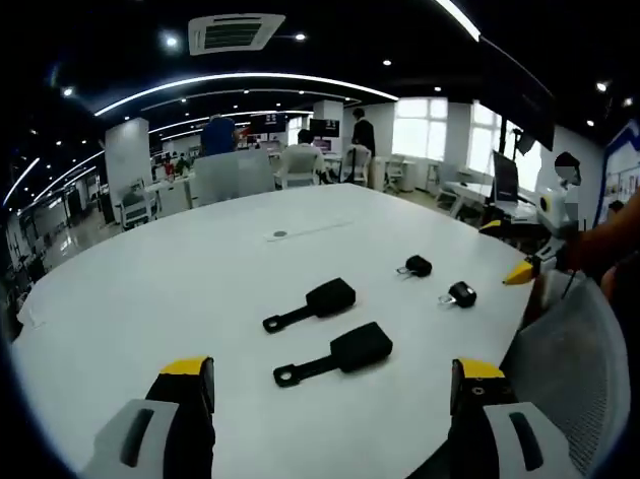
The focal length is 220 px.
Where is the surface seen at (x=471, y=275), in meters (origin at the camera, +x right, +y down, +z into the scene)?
(0.452, 0.099, 0.519)

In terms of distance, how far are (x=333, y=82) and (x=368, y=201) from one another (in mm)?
4412

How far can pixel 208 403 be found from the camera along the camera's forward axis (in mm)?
64

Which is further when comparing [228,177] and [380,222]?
[228,177]

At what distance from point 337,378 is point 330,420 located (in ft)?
0.206

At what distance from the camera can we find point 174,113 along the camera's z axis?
4073 mm

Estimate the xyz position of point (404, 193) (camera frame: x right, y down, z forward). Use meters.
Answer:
(1.835, -1.036, 4.373)

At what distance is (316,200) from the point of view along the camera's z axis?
116.2 centimetres

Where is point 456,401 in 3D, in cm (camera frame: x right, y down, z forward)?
(5.8, 6.8, 5.8)

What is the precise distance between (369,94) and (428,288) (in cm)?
584.7

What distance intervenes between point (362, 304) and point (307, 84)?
547.8 centimetres

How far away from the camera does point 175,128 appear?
180.35 inches

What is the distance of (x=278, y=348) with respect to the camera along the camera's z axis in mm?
270

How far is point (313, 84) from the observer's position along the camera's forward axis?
4.235 m

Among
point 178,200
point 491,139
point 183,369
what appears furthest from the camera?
point 491,139

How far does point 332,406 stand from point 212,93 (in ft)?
19.266

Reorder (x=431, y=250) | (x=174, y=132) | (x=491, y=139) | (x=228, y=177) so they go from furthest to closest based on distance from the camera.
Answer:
(x=174, y=132) → (x=491, y=139) → (x=228, y=177) → (x=431, y=250)

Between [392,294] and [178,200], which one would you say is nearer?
[392,294]

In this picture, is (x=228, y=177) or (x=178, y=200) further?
(x=178, y=200)

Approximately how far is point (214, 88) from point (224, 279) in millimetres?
5422

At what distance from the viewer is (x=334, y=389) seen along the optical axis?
216 mm

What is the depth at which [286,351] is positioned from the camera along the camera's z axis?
0.268m

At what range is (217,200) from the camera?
3.569ft
